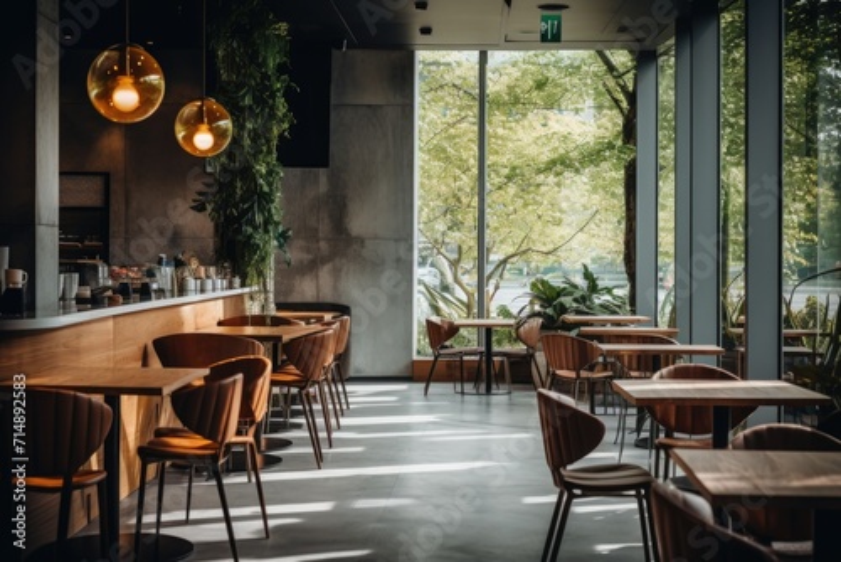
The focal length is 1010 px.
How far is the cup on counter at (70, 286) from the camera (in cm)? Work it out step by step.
Edges: (69, 272), (69, 300)
Actual size ≈ 17.0 cm
Size in pixels = 300 - 272 = 28 px
Distance from the camera = focal length · actual size / size in pixels = 1010 · 17.0 / 28 = 613.2 cm
